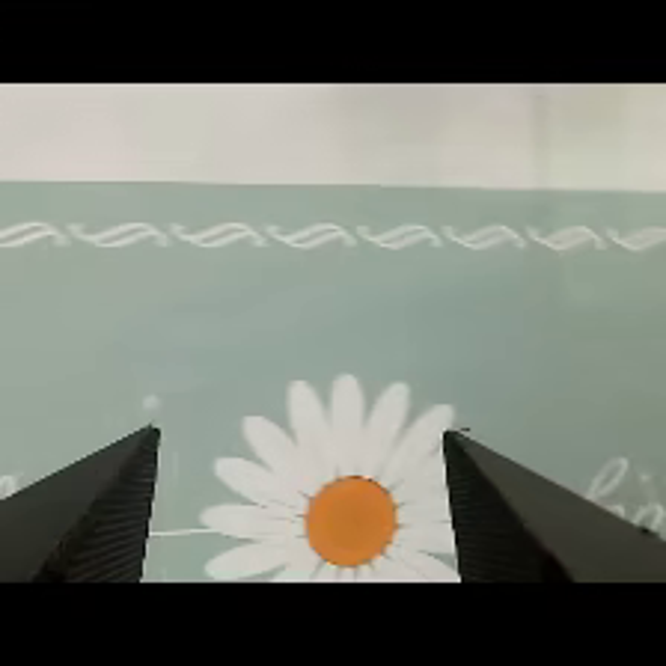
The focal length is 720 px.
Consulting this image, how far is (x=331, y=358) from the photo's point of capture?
0.909 ft

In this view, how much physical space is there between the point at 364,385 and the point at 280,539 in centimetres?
7.0

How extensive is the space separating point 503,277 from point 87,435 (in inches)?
6.79

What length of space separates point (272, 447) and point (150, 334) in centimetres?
6.4

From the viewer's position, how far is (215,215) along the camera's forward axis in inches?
10.27

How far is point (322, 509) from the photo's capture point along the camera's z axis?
28.5 cm

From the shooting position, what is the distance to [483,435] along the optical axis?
295mm

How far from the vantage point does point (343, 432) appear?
282mm

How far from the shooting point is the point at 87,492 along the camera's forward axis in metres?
0.092

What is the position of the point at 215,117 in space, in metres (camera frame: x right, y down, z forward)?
(-0.034, -0.081, 0.255)

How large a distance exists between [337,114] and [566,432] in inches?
6.36

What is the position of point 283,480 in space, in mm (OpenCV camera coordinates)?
(-10, 53, 280)

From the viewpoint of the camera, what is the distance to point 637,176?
29.1 centimetres

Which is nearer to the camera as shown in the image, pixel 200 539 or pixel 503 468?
pixel 503 468

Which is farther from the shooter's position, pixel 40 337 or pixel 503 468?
pixel 40 337

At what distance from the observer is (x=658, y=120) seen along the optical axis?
28.9 cm

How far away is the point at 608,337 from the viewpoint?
11.80 inches

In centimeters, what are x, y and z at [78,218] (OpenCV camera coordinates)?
(-8.2, -4.4, 25.2)

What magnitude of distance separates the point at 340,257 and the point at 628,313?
12.7cm

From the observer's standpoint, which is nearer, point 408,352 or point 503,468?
point 503,468

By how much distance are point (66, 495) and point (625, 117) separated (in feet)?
0.898
